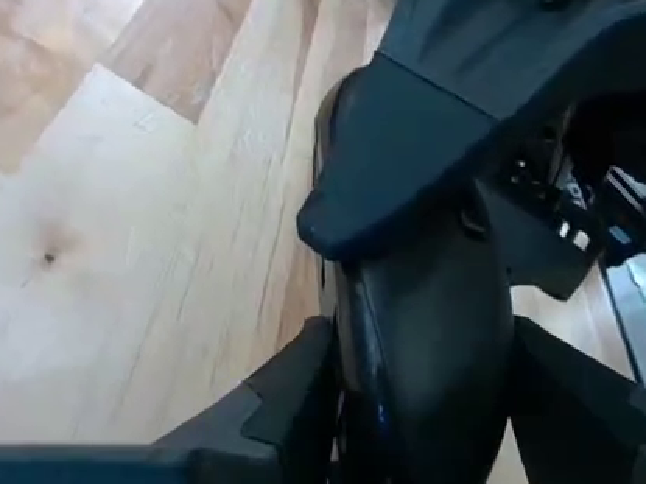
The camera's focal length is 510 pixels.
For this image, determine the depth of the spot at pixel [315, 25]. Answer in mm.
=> It's about 348mm away.
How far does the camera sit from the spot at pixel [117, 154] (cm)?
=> The camera is 19.4cm from the spot at pixel [117, 154].
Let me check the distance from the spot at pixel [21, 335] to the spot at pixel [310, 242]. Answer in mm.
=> 102mm
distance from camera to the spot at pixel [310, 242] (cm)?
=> About 8.6cm.
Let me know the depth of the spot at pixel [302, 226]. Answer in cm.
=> Roughly 8.6cm.
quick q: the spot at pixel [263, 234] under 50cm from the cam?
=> yes
